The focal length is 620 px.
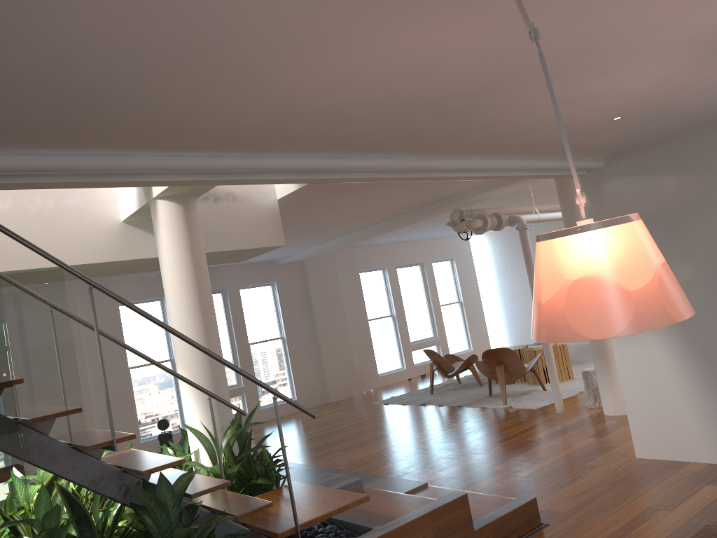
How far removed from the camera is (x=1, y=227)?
2.52 meters

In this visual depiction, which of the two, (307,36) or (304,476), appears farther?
(304,476)

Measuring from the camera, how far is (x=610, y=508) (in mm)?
3974

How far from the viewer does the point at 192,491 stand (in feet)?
9.47

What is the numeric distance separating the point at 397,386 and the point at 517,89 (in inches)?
380

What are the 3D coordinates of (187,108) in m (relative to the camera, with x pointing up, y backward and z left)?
(0.57, -2.20, 0.61)

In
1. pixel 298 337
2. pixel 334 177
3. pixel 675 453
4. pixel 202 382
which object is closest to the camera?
pixel 334 177

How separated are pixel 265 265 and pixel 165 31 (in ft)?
31.3

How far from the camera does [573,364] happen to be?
10.4 meters

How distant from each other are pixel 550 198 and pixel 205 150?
28.2 ft

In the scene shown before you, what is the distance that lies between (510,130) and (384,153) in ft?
2.29

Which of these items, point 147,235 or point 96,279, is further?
point 96,279

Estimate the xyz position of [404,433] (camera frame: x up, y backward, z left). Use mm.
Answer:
(-1970, -7418, -548)

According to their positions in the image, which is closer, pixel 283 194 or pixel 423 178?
pixel 423 178

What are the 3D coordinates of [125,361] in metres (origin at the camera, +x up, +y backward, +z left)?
(-1.39, -9.37, 3.51)

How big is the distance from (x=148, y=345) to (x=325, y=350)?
126 inches

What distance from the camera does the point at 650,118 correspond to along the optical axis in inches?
148

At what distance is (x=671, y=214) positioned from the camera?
4487 millimetres

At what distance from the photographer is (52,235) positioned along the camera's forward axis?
15.1 feet

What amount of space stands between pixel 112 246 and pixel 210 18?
11.9ft

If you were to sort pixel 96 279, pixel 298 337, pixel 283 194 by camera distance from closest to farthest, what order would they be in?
1. pixel 283 194
2. pixel 96 279
3. pixel 298 337

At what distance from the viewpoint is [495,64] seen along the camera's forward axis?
7.68 ft

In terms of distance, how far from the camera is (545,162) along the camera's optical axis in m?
4.35
